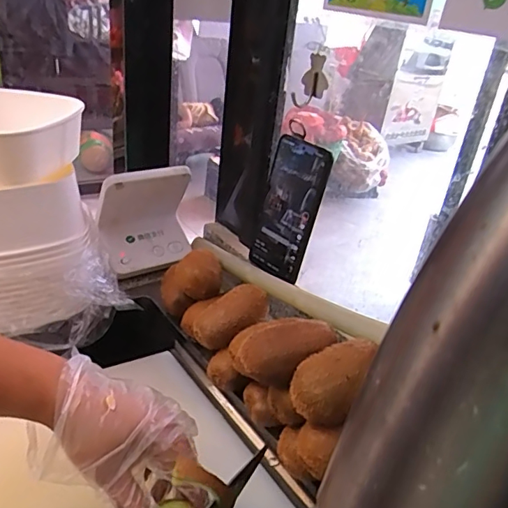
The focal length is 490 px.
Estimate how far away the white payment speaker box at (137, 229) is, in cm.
63.3
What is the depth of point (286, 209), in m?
0.560
